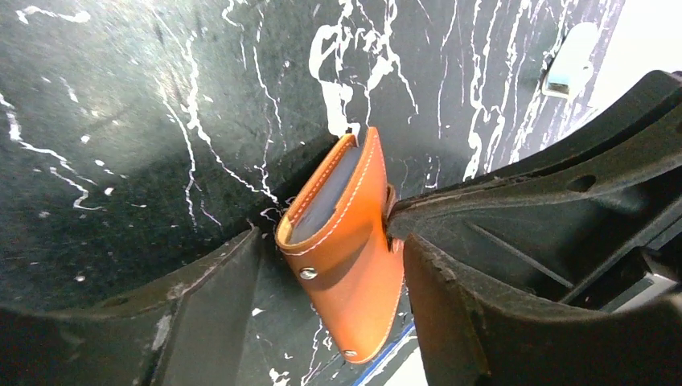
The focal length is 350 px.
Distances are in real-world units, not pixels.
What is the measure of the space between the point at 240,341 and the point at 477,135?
240 mm

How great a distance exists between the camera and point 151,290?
0.271ft

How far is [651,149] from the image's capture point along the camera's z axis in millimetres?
112

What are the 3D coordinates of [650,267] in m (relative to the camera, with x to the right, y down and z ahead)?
(0.108, 0.024, 0.117)

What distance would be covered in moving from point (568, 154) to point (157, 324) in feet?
0.497

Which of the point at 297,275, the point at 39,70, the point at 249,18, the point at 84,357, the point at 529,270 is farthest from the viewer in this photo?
the point at 529,270

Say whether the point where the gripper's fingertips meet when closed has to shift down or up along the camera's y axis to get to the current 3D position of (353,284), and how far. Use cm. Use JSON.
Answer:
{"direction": "down", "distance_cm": 2.0}

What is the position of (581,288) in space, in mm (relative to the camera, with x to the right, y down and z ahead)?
(98, 37, 137)

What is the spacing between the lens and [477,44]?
223 millimetres

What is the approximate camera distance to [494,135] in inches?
11.97

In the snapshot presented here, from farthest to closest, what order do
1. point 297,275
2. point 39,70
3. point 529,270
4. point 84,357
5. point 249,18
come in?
point 529,270 > point 297,275 > point 249,18 > point 39,70 > point 84,357

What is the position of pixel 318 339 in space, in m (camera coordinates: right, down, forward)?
(-0.010, 0.093, 0.225)

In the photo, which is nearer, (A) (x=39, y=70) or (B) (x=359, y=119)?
(A) (x=39, y=70)

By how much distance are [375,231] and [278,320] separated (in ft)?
0.248

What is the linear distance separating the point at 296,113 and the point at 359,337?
0.365 ft

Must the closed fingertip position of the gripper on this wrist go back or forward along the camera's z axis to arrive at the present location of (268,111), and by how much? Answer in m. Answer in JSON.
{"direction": "back", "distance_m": 0.018}

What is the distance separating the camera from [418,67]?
0.188 meters

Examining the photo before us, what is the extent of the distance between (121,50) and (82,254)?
61mm

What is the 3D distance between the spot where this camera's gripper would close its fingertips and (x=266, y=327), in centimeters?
6.9

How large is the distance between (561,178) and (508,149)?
9.28 inches

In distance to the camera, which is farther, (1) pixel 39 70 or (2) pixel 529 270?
(2) pixel 529 270

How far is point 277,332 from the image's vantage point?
0.621 ft

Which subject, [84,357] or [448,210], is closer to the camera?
[84,357]

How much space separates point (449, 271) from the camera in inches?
3.82

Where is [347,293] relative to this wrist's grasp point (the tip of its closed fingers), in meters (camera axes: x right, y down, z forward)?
(0.008, 0.025, 0.001)

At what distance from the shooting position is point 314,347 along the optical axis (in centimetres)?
22.6

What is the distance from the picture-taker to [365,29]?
150 millimetres
